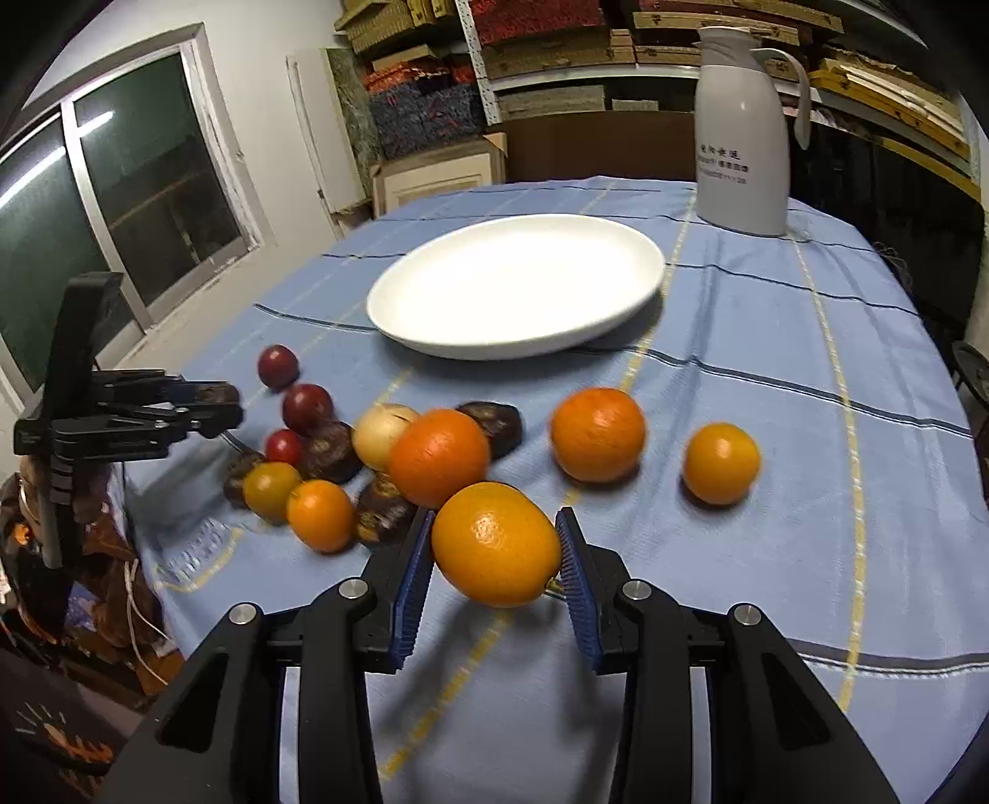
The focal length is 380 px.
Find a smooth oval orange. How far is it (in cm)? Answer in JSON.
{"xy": [496, 545], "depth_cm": 9.9}
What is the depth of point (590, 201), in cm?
52.8
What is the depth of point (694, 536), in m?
0.149
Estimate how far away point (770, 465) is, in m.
0.161
